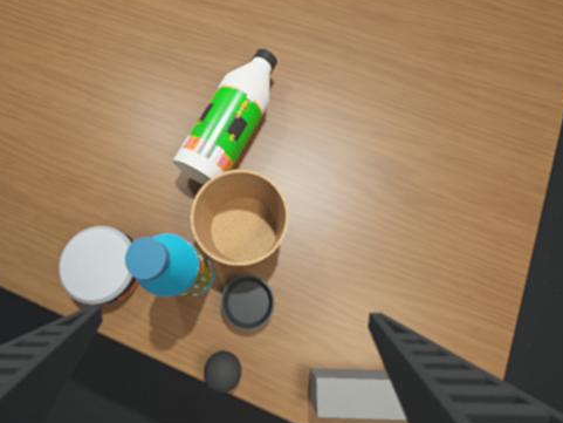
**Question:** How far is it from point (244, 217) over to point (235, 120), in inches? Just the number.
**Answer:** 4.5

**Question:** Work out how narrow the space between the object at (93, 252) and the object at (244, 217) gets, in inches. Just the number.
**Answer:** 3.1

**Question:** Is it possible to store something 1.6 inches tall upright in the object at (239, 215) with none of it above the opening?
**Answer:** Yes.

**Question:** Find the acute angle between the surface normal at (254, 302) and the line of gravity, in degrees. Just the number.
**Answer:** 0

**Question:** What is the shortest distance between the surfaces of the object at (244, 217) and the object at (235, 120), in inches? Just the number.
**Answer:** 0.2

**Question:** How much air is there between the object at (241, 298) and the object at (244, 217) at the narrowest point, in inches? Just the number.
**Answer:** 0.4

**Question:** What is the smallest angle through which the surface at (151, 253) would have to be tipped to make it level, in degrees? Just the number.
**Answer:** 0

